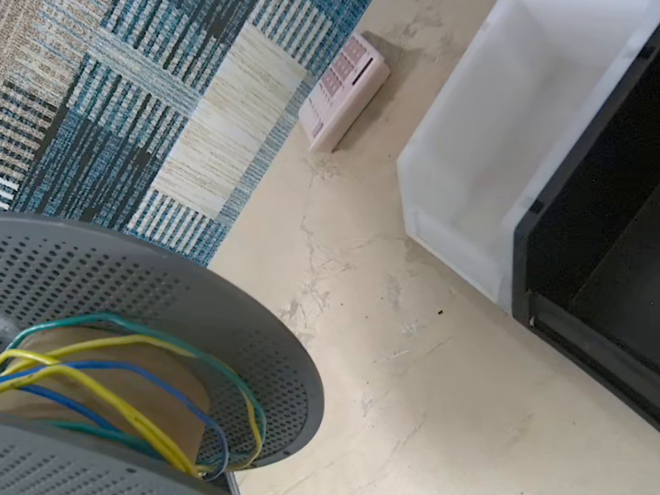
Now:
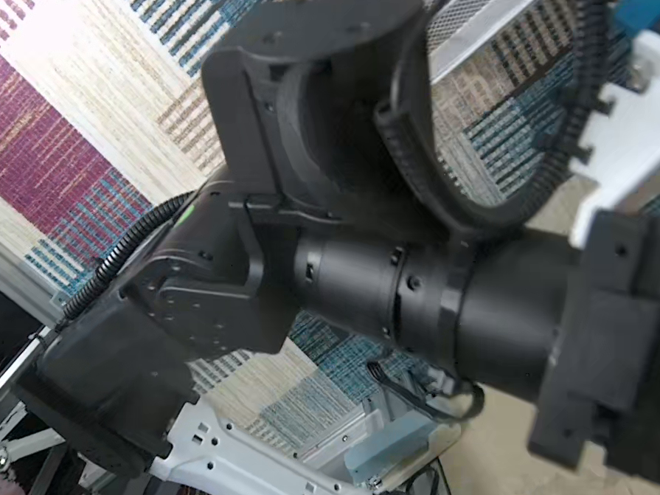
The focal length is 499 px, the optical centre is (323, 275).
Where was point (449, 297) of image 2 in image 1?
out of view
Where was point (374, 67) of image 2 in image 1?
moved
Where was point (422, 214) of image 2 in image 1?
moved
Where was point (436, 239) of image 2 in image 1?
moved
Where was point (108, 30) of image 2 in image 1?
out of view
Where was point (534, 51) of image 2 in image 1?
out of view
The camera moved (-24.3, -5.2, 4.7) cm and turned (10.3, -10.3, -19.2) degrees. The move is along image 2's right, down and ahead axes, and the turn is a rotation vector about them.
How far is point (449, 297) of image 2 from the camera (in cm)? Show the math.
Same point in image 1: out of view, so can't triangulate
Depth by eye ≈ 16.4 cm
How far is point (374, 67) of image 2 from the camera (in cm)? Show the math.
Same point in image 1: it moved, so can't triangulate
Depth by eye ≈ 14.2 cm
